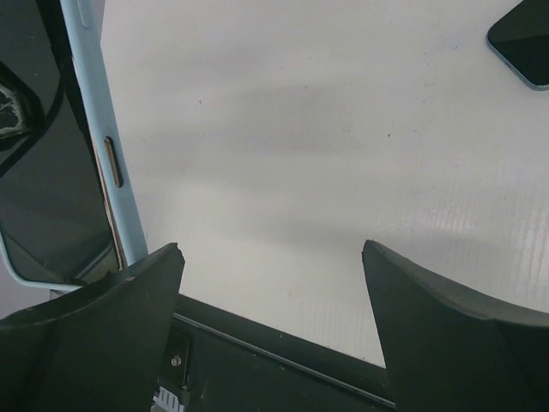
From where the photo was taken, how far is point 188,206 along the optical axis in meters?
0.469

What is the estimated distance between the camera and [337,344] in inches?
13.32

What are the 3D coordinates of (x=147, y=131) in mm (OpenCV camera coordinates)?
(-203, -125, 530)

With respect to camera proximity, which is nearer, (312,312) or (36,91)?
(36,91)

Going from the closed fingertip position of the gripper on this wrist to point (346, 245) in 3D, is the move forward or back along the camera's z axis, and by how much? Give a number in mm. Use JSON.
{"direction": "forward", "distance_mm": 189}

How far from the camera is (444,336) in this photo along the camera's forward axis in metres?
0.079

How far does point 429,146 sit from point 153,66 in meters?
0.444

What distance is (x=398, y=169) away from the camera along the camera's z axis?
0.314 meters

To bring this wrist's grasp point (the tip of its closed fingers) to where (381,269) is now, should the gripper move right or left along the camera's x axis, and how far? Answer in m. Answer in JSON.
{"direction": "right", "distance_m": 0.041}

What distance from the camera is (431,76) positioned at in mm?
302

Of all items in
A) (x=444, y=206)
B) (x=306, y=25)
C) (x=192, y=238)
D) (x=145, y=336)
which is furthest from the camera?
(x=192, y=238)

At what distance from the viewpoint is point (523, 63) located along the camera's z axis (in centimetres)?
26.1

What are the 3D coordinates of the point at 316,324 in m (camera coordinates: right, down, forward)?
(0.044, 0.119, 0.352)

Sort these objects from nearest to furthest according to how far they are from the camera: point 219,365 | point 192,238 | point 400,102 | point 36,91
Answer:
point 36,91 → point 400,102 → point 219,365 → point 192,238

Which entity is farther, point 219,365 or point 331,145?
point 219,365

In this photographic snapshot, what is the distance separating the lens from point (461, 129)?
0.941ft

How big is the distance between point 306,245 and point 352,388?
0.148m

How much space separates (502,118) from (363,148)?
0.117 metres

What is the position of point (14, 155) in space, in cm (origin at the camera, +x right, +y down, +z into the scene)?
(-12.3, -2.6, 15.6)

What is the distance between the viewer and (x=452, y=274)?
285mm

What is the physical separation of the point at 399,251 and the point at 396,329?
0.213 metres

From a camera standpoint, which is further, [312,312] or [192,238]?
[192,238]

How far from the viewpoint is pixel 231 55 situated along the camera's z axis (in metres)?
0.440

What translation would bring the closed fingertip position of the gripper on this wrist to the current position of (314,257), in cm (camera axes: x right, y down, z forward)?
(4.3, 3.3, 20.8)

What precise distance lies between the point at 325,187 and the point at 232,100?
17.8cm

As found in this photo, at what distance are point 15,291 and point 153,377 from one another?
2.279 ft

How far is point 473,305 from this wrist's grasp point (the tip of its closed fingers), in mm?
86
